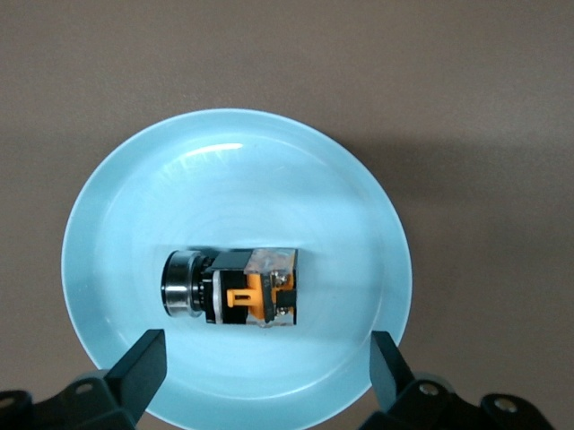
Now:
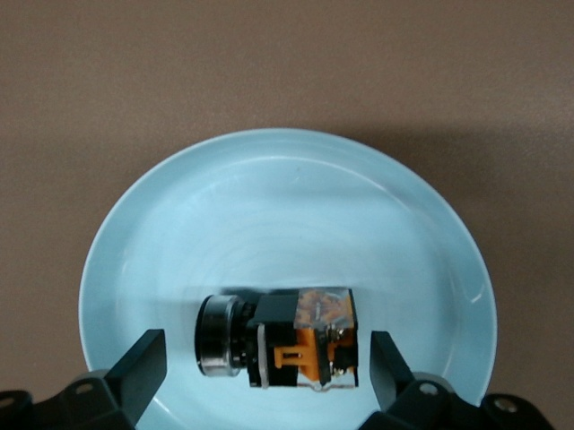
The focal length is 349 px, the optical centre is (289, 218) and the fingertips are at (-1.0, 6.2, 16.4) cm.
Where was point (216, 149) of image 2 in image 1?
[186, 125]
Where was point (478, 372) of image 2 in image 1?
[398, 317]
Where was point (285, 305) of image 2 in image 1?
[240, 258]
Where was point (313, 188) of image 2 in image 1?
[269, 162]
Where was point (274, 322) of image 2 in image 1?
[228, 269]
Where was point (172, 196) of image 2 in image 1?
[146, 165]
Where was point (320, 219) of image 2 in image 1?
[274, 190]
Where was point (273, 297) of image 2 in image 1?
[231, 253]
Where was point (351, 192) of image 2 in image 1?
[300, 167]
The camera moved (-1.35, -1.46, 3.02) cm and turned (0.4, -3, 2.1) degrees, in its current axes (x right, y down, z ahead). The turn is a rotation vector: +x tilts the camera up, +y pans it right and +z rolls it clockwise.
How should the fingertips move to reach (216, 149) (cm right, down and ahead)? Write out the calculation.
Same point in image 1: (186, 125)
Lens distortion: small
With the camera's turn undone = (186, 125) rotated by (-0.4, 3, -2.1) degrees = (203, 132)
Disparity in y = 132 − 149 = -17 px
Pixels from centre = 132 − 218 = -86 px
Depth = (focal length × move down − pixels from centre × move ahead) / disparity = (349 × (-1.46) − (-86) × 3.02) / (-17) = (-509.54 − (-259.72)) / (-17) = -249.82 / (-17) = 14.7 cm
Right of the camera = (x − centre x) × depth / focal length = (216 − 289) × 14.7 / 349 = -3.1 cm
Down from the camera = (y − centre y) × depth / focal length = (149 − 218) × 14.7 / 349 = -2.9 cm
From the fingertips = (right, down, depth) − fingertips = (-3.1, -2.9, 14.7) − (-1.0, 6.2, 16.4) = (-2.1, -9.1, -1.7) cm
Would the fingertips close on that exact spot? no
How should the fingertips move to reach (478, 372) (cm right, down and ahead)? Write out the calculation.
Same point in image 1: (398, 317)
Lens distortion: small
With the camera's turn undone = (398, 317) rotated by (-0.4, 3, -2.1) degrees = (422, 317)
Disparity in x = 422 − 478 = -56 px
Pixels from centre = 422 − 289 = 133 px
Depth = (focal length × move right − pixels from centre × move ahead) / disparity = (349 × (-1.35) − 133 × 3.02) / (-56) = (-471.15 − 401.66) / (-56) = -872.81 / (-56) = 15.6 cm
Right of the camera = (x − centre x) × depth / focal length = (478 − 289) × 15.6 / 349 = 8.4 cm
Down from the camera = (y − centre y) × depth / focal length = (372 − 218) × 15.6 / 349 = 6.9 cm
From the fingertips = (right, down, depth) − fingertips = (8.4, 6.9, 15.6) − (-1.0, 6.2, 16.4) = (9.4, 0.7, -0.8) cm
Would the fingertips close on that exact spot? no
